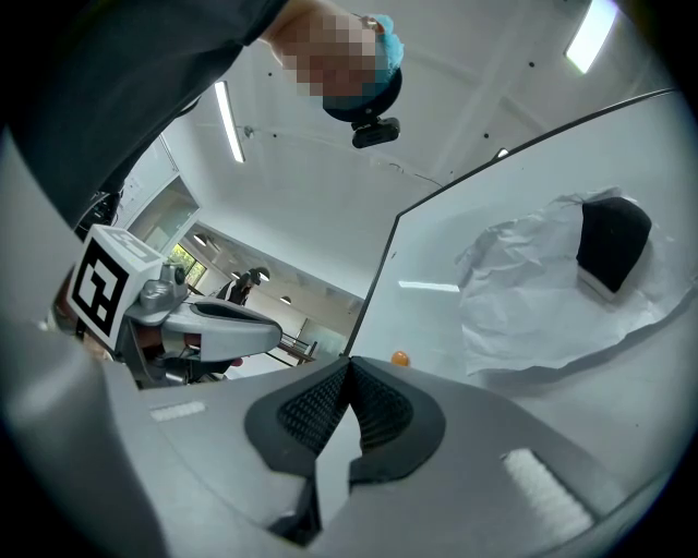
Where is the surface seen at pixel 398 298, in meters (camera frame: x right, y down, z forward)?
(0.095, 0.046, 0.330)

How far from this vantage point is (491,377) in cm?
12.7

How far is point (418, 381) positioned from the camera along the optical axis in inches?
2.72

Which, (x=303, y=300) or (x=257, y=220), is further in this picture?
(x=303, y=300)

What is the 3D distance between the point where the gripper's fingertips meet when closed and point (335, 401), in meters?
0.03

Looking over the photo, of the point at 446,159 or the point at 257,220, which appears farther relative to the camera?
the point at 257,220

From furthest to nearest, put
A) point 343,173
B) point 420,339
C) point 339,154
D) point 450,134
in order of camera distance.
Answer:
point 343,173, point 339,154, point 450,134, point 420,339

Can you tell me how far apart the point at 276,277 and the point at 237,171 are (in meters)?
2.99

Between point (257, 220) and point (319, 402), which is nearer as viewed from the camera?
point (319, 402)

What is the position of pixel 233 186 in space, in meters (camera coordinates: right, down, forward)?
(-2.721, -2.045, 3.022)

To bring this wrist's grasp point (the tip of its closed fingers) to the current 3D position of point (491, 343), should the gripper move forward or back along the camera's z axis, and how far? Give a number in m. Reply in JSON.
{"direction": "forward", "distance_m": 0.031}

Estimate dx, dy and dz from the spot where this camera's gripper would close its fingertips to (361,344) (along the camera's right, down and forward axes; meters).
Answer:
(0.026, 0.096, 0.232)

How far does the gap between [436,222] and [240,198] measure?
4.06 m

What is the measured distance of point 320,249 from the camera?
121.44 inches

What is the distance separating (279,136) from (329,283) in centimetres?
278.6

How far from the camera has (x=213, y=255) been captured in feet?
15.17

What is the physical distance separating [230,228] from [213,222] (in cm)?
45.6

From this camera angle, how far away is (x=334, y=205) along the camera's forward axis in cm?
322.3

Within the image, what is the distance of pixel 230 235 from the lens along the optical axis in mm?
2762

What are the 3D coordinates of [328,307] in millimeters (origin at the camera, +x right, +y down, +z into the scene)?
(-701, 950, 4778)

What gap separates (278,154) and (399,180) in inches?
88.87

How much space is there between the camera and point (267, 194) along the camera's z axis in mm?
3142

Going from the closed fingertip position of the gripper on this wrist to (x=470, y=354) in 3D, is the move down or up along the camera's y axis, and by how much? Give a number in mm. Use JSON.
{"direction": "down", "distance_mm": 33}

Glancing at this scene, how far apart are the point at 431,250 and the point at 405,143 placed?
7.686 ft

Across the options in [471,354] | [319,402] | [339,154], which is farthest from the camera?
[339,154]

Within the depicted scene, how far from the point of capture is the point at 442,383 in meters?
0.07

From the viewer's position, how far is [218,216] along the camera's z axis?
2.79 m
